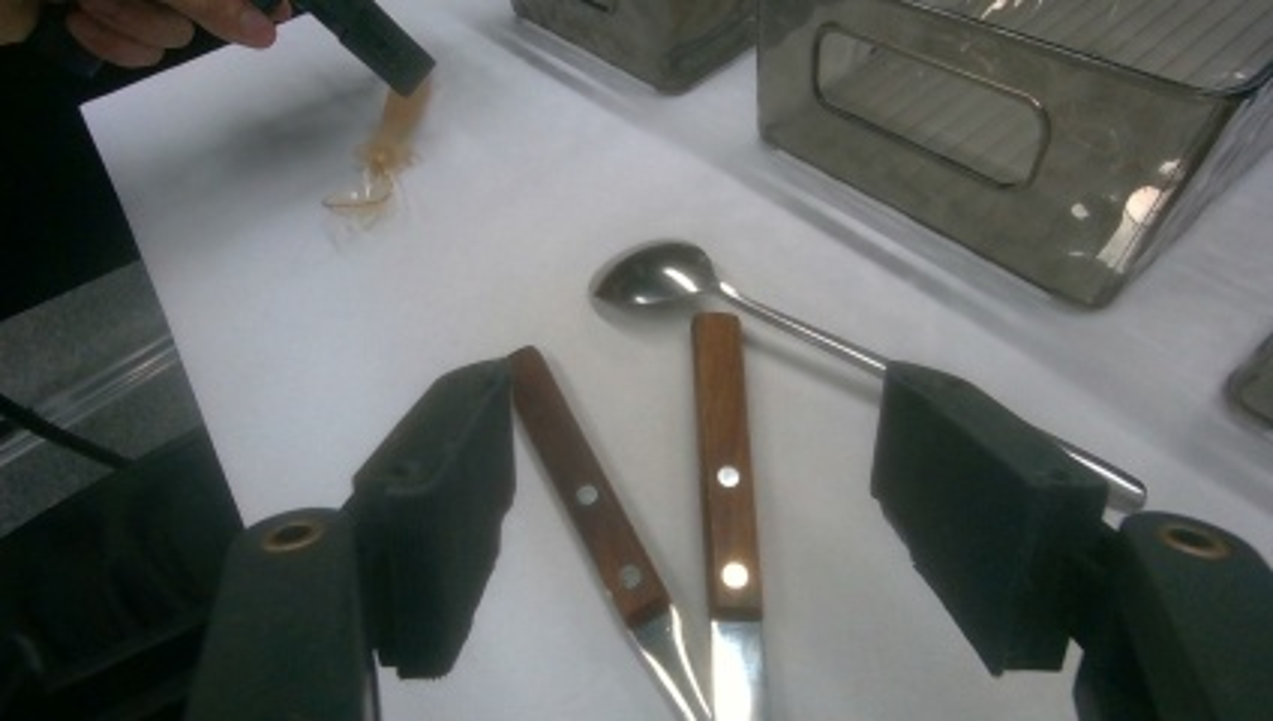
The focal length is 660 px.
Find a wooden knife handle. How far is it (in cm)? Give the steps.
Pixel: (728, 482)
Edge pixels: (702, 467), (749, 464)
Size in pixels = sqrt((749 - 702)**2 + (467 - 464)**2) = 47 px
Physical size ~ 1.3 cm
Distance = focal length * physical size / size in pixels = 660 * 1.3 / 47 = 18.3 cm
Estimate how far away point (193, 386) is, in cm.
24.5
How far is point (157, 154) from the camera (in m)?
0.352
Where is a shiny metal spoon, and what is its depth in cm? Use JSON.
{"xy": [662, 274], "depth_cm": 23.1}
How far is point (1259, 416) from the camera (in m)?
0.175
